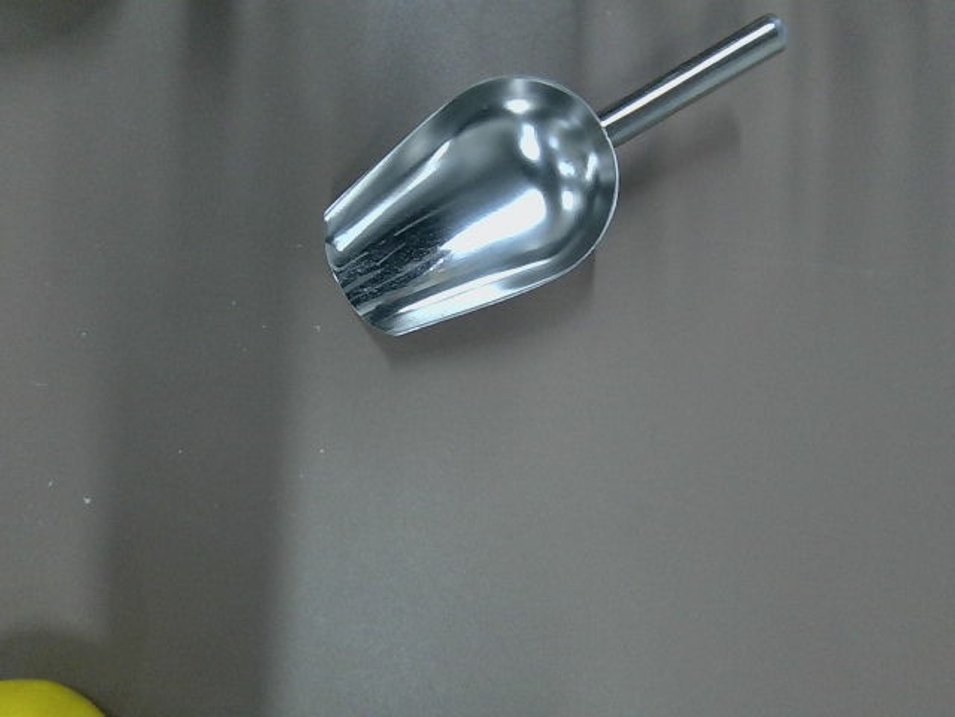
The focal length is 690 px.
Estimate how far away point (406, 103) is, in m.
0.357
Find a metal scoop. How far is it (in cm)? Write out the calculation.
Position in the image: (478, 202)
Opposite edges: (506, 78), (608, 225)
Span in pixels = sqrt((608 - 506)^2 + (225 - 78)^2) = 179 px
True span ≈ 8.4 cm
Distance = focal length * true span / span in pixels = 690 * 8.4 / 179 = 32.4 cm
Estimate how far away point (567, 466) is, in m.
0.367
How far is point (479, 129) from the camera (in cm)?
32.6
